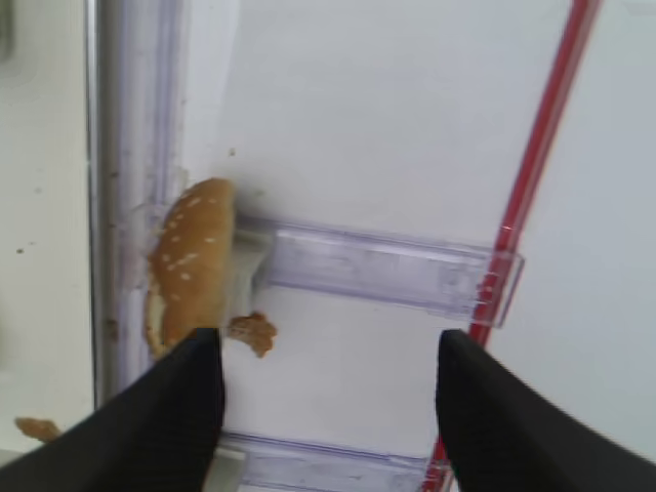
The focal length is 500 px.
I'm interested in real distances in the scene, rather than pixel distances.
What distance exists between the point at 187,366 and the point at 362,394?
190 mm

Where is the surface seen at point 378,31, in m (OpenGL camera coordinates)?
(0.019, 0.080, -0.203)

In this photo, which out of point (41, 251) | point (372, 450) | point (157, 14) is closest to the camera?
point (157, 14)

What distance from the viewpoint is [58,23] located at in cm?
20.7

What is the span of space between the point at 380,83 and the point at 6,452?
0.978 feet

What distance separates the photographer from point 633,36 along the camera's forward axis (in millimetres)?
198

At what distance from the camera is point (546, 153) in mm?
217

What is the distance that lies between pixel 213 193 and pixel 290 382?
132 mm

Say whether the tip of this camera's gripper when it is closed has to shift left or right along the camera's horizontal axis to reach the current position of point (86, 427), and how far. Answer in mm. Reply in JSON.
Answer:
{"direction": "left", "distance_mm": 37}

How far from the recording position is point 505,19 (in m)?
0.198

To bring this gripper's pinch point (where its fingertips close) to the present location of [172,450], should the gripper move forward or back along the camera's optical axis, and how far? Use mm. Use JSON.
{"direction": "back", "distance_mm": 31}

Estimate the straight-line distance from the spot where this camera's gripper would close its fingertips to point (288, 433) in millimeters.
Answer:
184

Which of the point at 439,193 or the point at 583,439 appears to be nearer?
the point at 583,439

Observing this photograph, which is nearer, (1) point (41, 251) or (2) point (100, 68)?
(2) point (100, 68)

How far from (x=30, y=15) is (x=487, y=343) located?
254mm

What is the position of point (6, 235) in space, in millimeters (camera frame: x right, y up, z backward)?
(-157, -2, -244)

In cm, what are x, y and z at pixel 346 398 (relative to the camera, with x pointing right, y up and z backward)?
(0.9, -9.1, -27.2)

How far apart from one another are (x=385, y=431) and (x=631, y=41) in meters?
0.220

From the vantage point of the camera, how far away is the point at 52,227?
242 millimetres

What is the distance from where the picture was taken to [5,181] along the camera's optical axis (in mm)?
235

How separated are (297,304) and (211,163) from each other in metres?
0.081

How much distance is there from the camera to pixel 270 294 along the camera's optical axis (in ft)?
0.823

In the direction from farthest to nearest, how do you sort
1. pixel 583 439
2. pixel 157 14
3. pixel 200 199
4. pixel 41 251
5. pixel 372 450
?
1. pixel 372 450
2. pixel 41 251
3. pixel 157 14
4. pixel 200 199
5. pixel 583 439

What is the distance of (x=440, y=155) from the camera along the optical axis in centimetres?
22.0

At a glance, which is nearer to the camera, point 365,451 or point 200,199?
point 200,199

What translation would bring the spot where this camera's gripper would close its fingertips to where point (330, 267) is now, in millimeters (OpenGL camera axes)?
(0, 15, -124)

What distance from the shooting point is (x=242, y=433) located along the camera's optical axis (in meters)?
0.284
